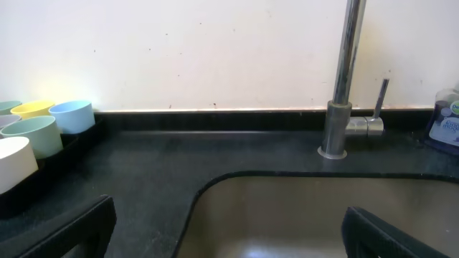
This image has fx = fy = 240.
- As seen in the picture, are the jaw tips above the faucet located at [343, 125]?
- No.
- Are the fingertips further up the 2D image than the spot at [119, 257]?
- Yes.
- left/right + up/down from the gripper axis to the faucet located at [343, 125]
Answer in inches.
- Move the gripper 7.1 in right and 3.8 in down.
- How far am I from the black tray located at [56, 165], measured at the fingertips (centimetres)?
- Around 40.3 cm, I'd say.
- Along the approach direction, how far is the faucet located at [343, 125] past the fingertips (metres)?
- 0.273 m more.
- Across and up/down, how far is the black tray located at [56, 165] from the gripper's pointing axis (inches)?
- Shift 11.3 in left and 6.1 in down.
